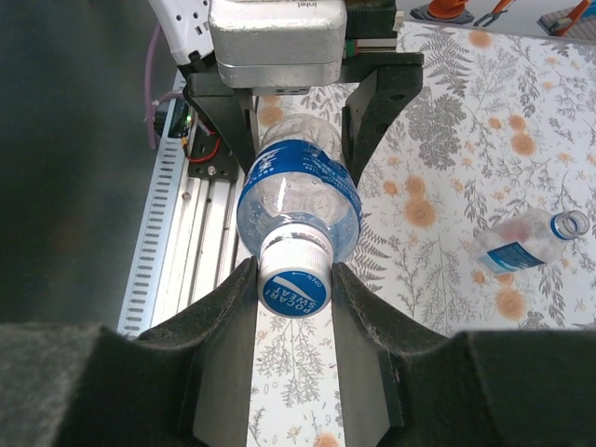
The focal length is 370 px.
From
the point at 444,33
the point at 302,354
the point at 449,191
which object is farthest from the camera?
the point at 444,33

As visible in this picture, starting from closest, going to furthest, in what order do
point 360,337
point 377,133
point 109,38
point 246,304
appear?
point 360,337 → point 246,304 → point 377,133 → point 109,38

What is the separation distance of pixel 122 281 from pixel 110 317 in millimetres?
45

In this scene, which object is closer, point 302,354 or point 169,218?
point 302,354

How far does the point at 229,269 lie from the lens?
1.599ft

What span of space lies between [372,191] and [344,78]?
358mm

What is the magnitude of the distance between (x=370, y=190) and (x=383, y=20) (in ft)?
1.42

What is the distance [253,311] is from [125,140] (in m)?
0.50

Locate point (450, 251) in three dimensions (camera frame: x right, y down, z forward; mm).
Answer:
(213, 42, 517)

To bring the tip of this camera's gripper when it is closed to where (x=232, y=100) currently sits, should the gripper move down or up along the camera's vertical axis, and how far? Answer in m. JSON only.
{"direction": "up", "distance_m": 0.077}

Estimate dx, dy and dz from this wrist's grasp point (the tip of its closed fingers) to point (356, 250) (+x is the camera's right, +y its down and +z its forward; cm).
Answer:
(8.0, 2.1, 35.8)

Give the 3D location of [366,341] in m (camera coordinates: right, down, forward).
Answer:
(0.013, 0.024, 0.073)

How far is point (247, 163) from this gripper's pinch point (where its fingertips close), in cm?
10.0

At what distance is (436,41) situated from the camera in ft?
2.11

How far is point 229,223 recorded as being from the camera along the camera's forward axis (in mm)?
509

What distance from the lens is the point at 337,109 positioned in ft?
1.91

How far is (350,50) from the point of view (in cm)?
16.3

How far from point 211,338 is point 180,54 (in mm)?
409

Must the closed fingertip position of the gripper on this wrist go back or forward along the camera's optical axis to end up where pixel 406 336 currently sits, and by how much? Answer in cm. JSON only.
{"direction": "back", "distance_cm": 7.6}

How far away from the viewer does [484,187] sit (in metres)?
0.55

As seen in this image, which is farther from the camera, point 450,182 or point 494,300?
point 450,182

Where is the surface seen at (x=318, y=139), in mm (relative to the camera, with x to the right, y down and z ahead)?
(11, -48, 212)

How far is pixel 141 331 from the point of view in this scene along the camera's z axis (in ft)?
1.49

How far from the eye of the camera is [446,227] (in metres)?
0.53

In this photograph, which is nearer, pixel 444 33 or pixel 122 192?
pixel 122 192

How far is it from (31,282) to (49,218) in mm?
87

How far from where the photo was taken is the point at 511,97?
2.015 ft
